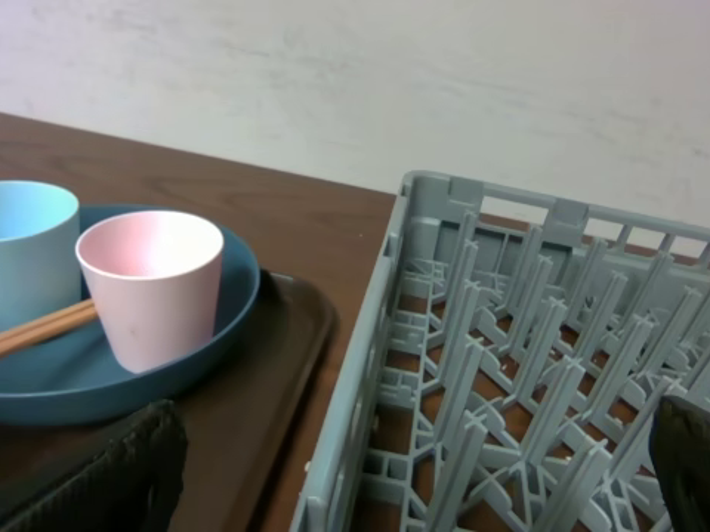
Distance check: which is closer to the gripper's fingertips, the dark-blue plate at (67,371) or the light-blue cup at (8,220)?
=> dark-blue plate
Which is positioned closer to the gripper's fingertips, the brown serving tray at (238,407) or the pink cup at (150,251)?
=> brown serving tray
